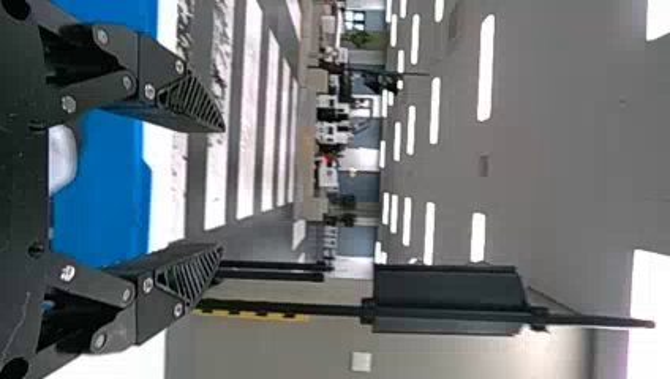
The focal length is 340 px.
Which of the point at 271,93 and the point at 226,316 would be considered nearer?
the point at 226,316

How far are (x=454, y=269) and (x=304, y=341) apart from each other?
1148mm

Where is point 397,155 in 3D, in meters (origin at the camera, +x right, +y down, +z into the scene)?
(1.542, -0.804, 8.585)

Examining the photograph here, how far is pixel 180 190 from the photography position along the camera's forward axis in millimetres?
2020

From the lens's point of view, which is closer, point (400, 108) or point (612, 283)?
point (612, 283)

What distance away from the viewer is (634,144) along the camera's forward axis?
196.3 centimetres

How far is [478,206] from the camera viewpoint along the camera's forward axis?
414.9 cm

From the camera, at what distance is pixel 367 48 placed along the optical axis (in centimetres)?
928.4

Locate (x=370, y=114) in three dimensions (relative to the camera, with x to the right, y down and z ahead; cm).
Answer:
(98.4, -207.6, 970.6)

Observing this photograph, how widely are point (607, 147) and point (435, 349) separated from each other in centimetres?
170.0

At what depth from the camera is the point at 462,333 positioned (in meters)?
1.591

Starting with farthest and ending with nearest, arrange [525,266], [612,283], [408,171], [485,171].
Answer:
[408,171] > [485,171] > [525,266] > [612,283]

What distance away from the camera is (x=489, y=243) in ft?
12.500

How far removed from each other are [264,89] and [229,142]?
4.273 ft

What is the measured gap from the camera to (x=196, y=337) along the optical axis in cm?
222.5

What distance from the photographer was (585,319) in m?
1.499

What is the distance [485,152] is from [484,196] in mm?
522

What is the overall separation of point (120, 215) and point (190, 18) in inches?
87.03

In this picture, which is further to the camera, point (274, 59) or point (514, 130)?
point (274, 59)

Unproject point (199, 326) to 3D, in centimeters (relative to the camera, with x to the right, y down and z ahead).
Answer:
(-88.8, 90.8, 222.6)

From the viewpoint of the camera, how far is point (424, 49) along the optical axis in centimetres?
707.3

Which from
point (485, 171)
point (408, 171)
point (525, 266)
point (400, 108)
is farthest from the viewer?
point (400, 108)

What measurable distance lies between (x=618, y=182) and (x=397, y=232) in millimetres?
6163
